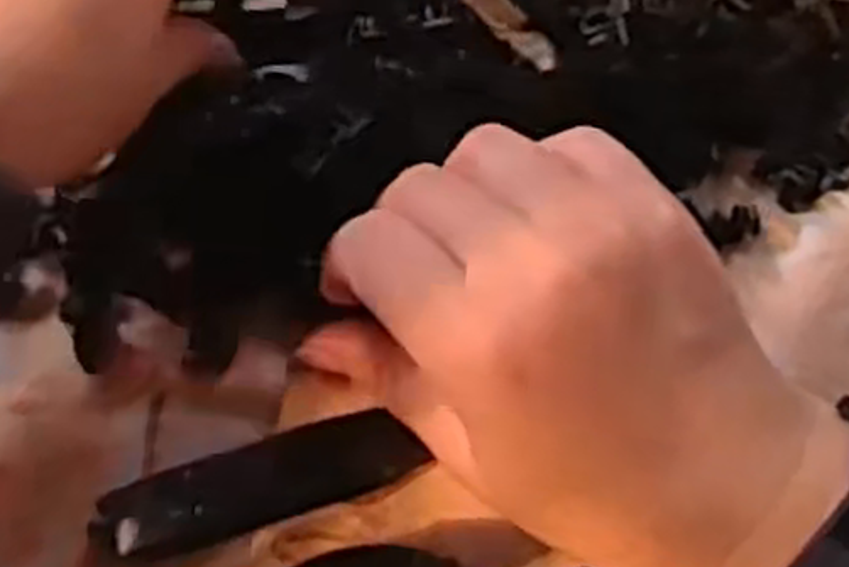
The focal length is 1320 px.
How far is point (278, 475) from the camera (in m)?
0.318
